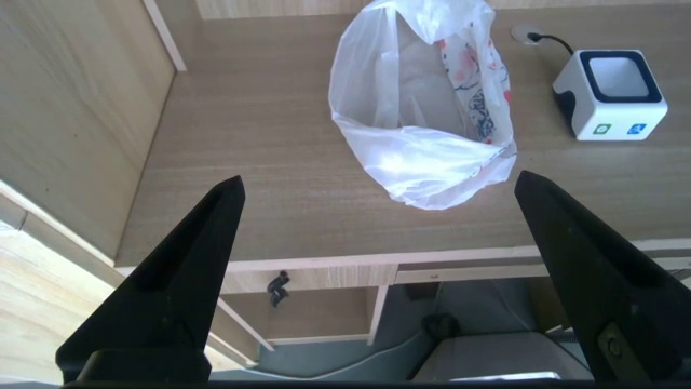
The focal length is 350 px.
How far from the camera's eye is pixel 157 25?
490 millimetres

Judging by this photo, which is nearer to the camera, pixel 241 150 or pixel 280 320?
pixel 241 150

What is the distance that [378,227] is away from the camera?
40.7cm

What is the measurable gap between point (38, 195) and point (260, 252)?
197 mm

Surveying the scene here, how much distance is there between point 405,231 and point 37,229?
343 mm

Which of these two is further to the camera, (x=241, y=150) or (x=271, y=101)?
(x=271, y=101)

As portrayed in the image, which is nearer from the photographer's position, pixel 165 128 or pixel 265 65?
pixel 165 128

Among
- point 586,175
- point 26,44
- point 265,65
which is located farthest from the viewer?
point 265,65

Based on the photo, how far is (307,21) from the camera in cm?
63.3

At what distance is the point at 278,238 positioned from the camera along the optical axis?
1.312ft

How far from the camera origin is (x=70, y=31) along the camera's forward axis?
1.112ft

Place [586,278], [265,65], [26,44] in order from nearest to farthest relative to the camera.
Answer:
1. [586,278]
2. [26,44]
3. [265,65]

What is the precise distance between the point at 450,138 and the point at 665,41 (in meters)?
0.536

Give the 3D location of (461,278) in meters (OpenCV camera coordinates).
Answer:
(0.170, 0.108, 0.525)

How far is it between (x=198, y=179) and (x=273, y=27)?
334 millimetres

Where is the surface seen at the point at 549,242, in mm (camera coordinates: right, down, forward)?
(63, 12, 110)

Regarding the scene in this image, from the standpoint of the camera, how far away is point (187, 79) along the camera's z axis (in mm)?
546

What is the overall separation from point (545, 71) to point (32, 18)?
633mm

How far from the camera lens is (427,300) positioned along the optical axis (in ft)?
3.518

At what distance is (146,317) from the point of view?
0.077 meters

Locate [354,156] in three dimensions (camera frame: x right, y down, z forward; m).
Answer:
(0.013, -0.062, 0.464)

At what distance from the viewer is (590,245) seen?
0.091m

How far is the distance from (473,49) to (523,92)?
0.110 meters
